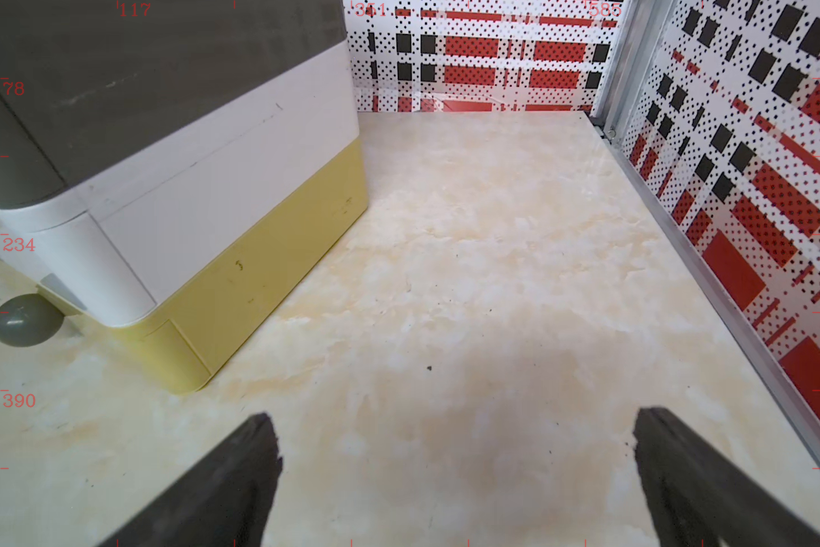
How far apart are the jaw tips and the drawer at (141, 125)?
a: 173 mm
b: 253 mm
a: 173 mm
